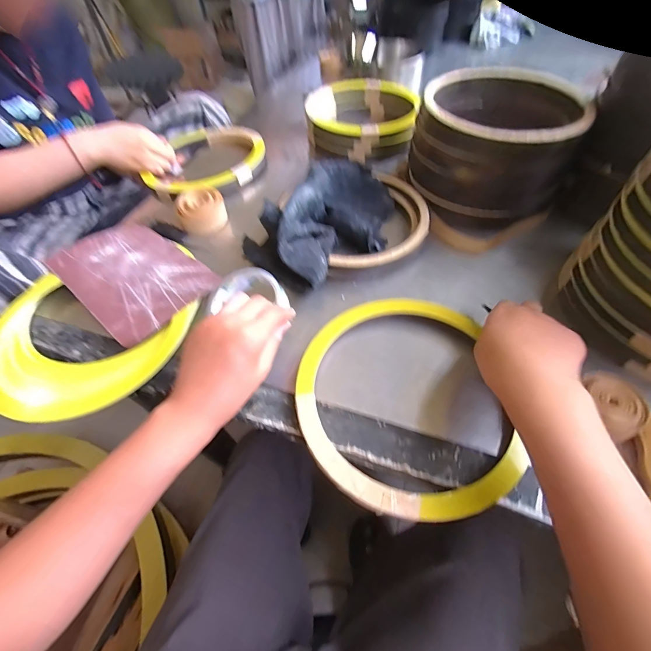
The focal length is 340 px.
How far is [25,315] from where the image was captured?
42.3 cm

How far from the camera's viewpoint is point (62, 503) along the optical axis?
262 millimetres

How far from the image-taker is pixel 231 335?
288mm

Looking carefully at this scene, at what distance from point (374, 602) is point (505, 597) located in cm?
16.8

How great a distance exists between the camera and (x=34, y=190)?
582mm

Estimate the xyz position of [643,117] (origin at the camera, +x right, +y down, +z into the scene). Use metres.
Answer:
(0.387, -0.253, 0.411)

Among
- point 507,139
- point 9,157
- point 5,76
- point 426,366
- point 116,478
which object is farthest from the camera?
point 5,76

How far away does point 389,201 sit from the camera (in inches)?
21.08

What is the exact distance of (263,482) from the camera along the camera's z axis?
49.3 centimetres

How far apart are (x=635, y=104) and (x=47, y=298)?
30.65 inches

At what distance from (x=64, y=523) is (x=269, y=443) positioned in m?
0.290

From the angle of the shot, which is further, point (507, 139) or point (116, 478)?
point (507, 139)

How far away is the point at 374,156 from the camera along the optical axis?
623 millimetres

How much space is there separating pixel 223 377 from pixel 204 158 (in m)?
0.604

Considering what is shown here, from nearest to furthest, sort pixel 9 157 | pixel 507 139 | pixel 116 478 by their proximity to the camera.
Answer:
pixel 116 478
pixel 507 139
pixel 9 157

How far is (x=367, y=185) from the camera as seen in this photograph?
0.535 m

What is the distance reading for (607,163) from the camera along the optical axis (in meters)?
0.457

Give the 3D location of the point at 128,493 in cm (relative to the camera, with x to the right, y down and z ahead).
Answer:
(-15.3, 13.0, 26.2)

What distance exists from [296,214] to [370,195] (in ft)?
0.541

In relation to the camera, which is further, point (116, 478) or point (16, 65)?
point (16, 65)

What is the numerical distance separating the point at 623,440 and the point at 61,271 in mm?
648

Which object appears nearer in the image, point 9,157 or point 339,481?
point 339,481

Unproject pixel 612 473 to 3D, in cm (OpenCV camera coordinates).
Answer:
(17.9, 9.2, 21.0)
